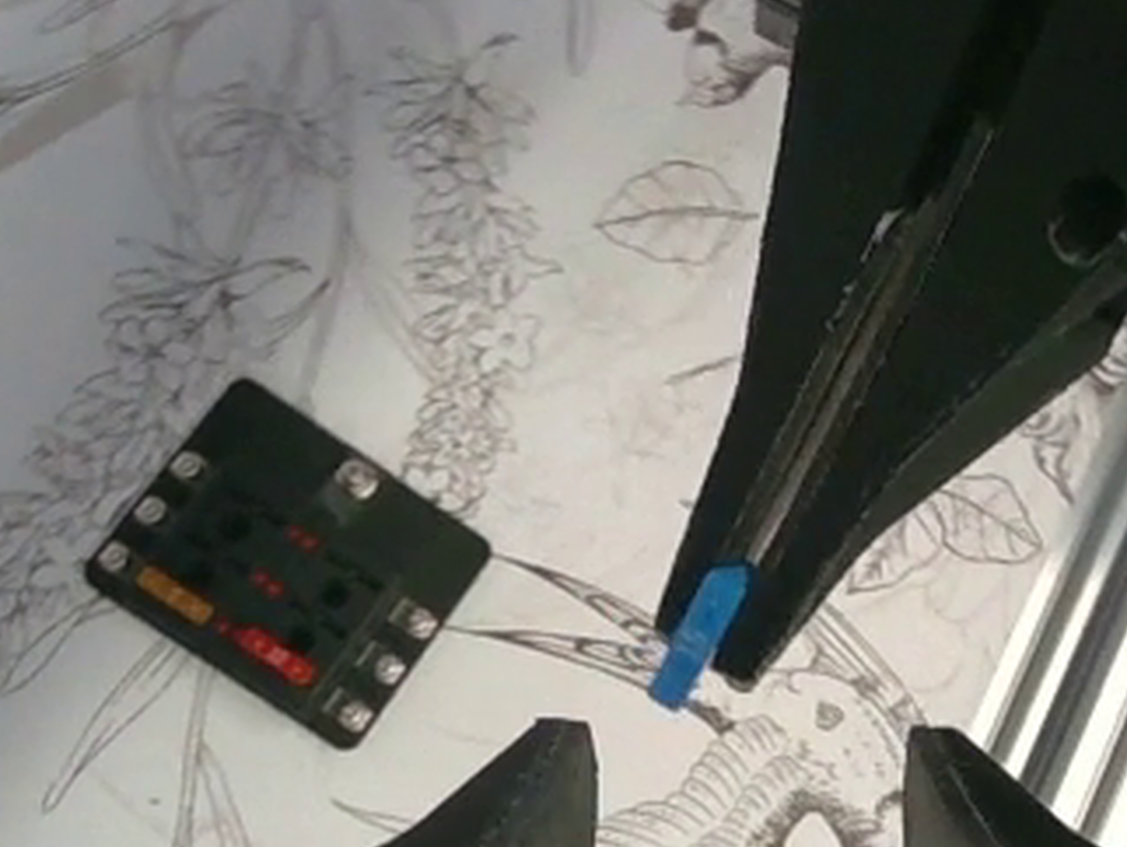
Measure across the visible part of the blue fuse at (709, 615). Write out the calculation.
Physical size ≈ 2.0 cm
Opposite edges: (664, 705), (735, 565)
Apparent size = √((735 − 664)² + (705 − 565)²) = 157 px
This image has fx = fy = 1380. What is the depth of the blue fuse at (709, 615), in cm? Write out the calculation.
Depth = focal length × physical size ÷ apparent size = 1380 × 2.0 ÷ 157 = 17.6 cm
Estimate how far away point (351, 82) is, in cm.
40.2
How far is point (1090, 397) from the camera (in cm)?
44.8
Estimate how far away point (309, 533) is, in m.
0.363
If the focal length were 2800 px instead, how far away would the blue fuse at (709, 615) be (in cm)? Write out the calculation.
Depth = focal length × physical size ÷ apparent size = 2800 × 2.0 ÷ 157 = 35.7 cm
